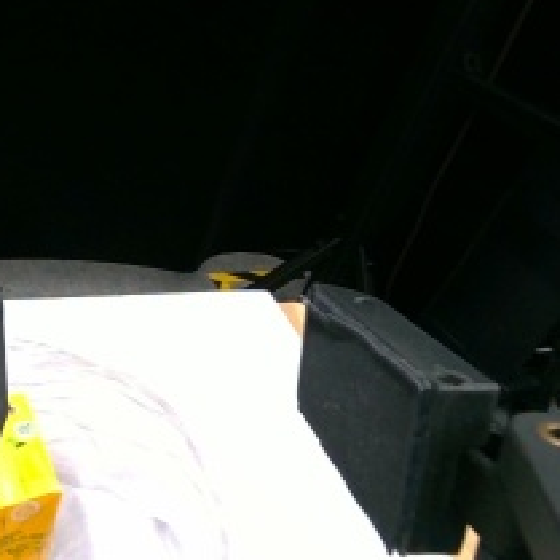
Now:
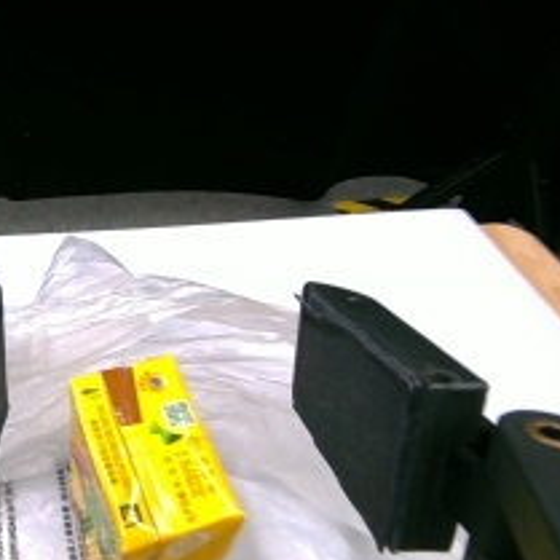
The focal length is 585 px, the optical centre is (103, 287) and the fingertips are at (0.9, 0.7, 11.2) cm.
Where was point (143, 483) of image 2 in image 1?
out of view
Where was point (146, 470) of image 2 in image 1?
[2, 464]
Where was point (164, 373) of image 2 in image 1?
[17, 403]
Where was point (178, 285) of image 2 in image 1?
[33, 344]
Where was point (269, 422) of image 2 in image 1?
[98, 444]
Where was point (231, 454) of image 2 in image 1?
[72, 468]
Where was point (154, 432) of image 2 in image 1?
[9, 440]
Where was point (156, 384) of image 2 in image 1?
[12, 410]
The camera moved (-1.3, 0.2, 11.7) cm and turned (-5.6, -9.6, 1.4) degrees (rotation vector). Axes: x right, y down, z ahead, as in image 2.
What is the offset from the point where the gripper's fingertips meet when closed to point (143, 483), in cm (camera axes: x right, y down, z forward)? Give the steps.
Same point in image 1: out of view, so can't triangulate
Depth ≈ 18.0 cm
Right of the camera = (x - centre x) × depth / focal length = (143 - 103) × 18.0 / 585 = 1.2 cm
Down from the camera = (y - centre y) × depth / focal length = (483 - 287) × 18.0 / 585 = 6.0 cm
Offset = (right, down, depth) - fingertips = (1.2, 6.0, 18.0) - (0.9, 0.7, 11.2) = (0.3, 5.3, 6.8) cm
Between the fingers? no
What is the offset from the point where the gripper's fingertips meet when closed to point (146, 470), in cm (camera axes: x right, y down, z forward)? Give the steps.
Same point in image 1: (2, 464)
Lens distortion: small
With the camera's turn undone = (2, 464) rotated by (5.6, 9.6, -1.4) degrees = (106, 402)
Parallax in y = 402 - 470 = -68 px
Pixels from centre = 402 - 287 = 115 px
Depth = (focal length × move down - pixels from centre × move ahead) / parallax = (585 × 0.2 - 115 × 11.7) / (-68) = (117 - 1345.5) / (-68) = -1228.5 / (-68) = 18.1 cm
Right of the camera = (x - centre x) × depth / focal length = (146 - 103) × 18.1 / 585 = 1.3 cm
Down from the camera = (y - centre y) × depth / focal length = (470 - 287) × 18.1 / 585 = 5.7 cm
Offset = (right, down, depth) - fingertips = (1.3, 5.7, 18.1) - (0.9, 0.7, 11.2) = (0.4, 5.0, 6.9) cm
Between the fingers? no
